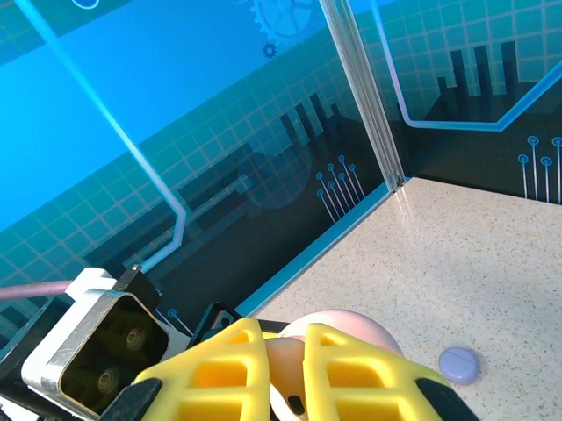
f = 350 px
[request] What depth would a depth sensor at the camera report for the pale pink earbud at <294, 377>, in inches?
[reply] In this image, the depth of the pale pink earbud at <294, 377> is roughly 3.4 inches.
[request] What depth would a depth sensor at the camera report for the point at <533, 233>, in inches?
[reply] In this image, the depth of the point at <533, 233> is roughly 23.0 inches.
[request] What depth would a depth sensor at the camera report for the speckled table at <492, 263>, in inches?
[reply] In this image, the depth of the speckled table at <492, 263> is roughly 22.6 inches.
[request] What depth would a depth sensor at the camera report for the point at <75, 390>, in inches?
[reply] In this image, the depth of the point at <75, 390> is roughly 4.8 inches.
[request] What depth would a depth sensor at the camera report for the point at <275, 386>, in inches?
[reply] In this image, the depth of the point at <275, 386> is roughly 3.5 inches.
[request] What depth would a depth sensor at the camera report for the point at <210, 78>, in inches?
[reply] In this image, the depth of the point at <210, 78> is roughly 25.4 inches.
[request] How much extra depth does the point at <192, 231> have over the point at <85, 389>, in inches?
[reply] The additional distance from the camera to the point at <192, 231>, beyond the point at <85, 389>, is 22.7 inches.
